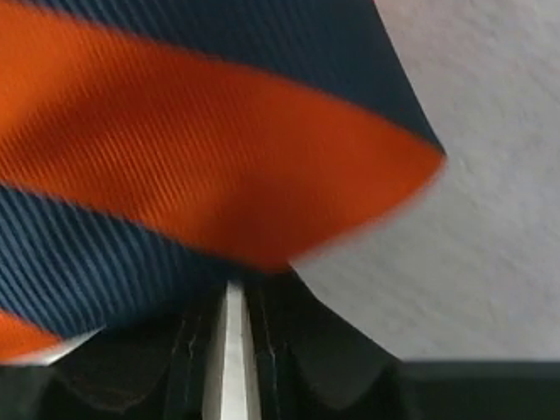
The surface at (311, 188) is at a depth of 87 mm.
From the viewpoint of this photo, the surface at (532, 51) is 121 mm away.
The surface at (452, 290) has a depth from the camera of 144 mm.
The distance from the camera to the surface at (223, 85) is 81 mm.
